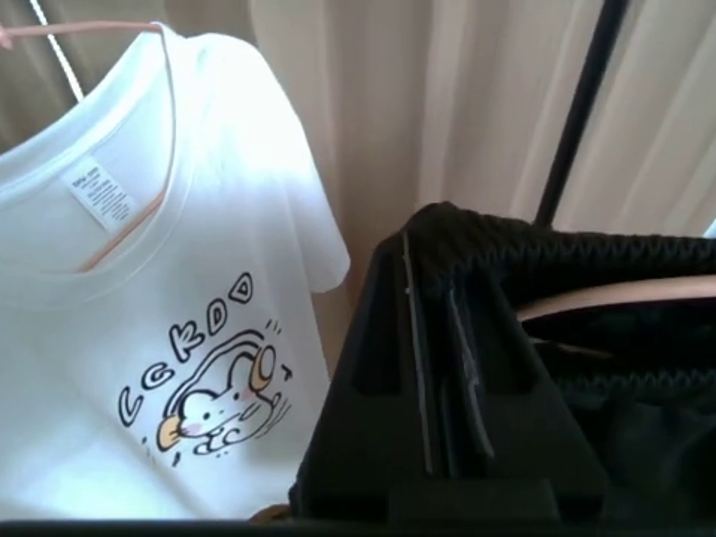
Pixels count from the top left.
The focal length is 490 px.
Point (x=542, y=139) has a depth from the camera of 81.1 centimetres.
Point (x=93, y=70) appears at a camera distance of 49.7 centimetres.
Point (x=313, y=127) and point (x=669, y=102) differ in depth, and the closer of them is point (x=313, y=127).
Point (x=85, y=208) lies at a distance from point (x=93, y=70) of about 25.9 centimetres.
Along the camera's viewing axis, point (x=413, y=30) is 58.4 centimetres out.
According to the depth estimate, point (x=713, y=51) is 80.9 centimetres from the camera.
